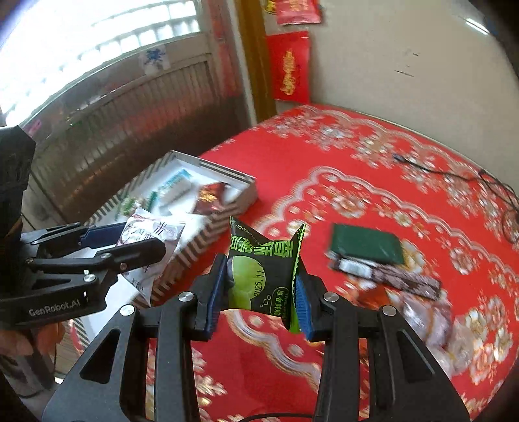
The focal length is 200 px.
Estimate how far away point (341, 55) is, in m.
0.402
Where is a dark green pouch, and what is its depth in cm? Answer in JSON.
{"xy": [350, 241], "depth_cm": 20.7}
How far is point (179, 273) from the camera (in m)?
0.216
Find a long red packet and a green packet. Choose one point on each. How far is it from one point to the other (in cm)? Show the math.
Long red packet: at (289, 49), depth: about 48.2 cm
Green packet: at (262, 266), depth: about 9.8 cm
Offset in the image plane: about 56.5 cm
Depth offset = 48.2 - 9.8 = 38.4 cm
Straight-line distance = sqrt(offset in the image plane^2 + depth offset^2) = sqrt(56.5^2 + 38.4^2) = 68.3 cm
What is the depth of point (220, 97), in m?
0.581
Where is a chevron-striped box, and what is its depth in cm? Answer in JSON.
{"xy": [202, 230], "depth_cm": 22.2}
